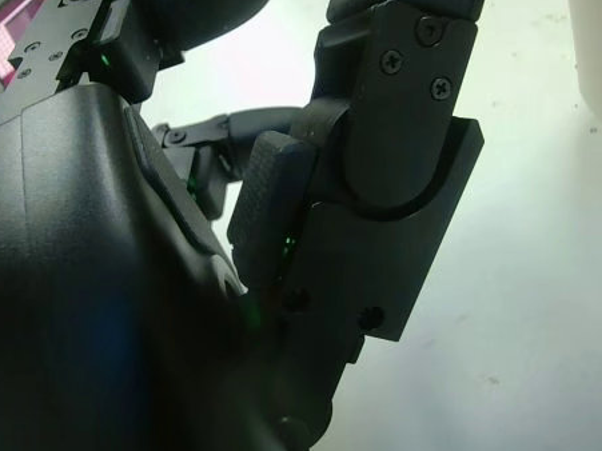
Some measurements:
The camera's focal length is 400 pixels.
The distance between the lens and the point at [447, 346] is 133 millimetres.
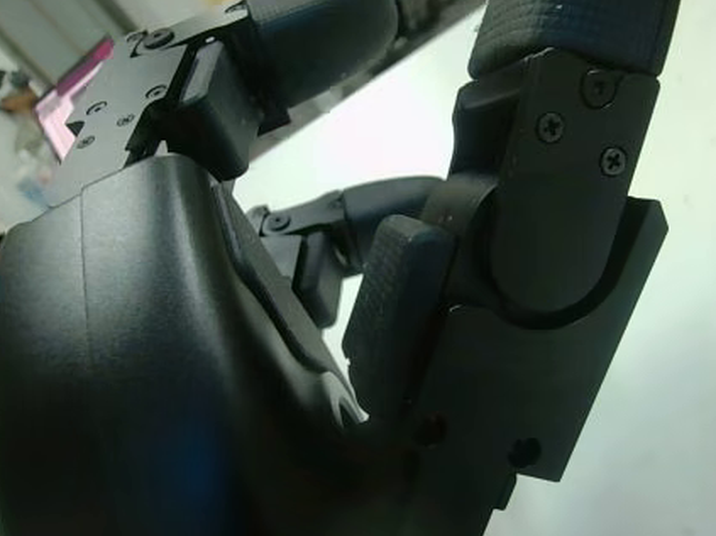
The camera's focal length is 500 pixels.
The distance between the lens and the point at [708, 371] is 130 millimetres.
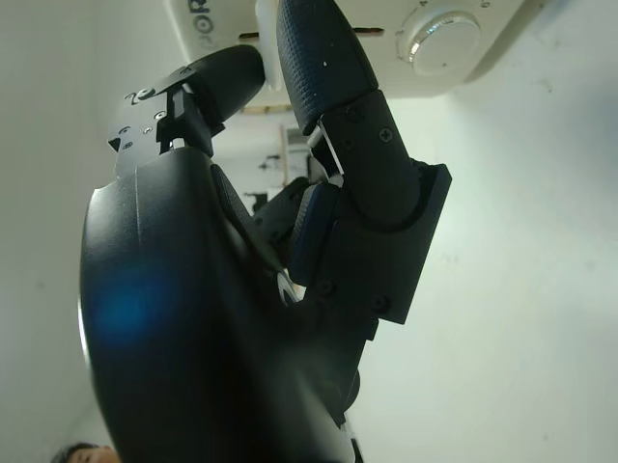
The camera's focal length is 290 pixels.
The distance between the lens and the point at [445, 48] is 128 millimetres.
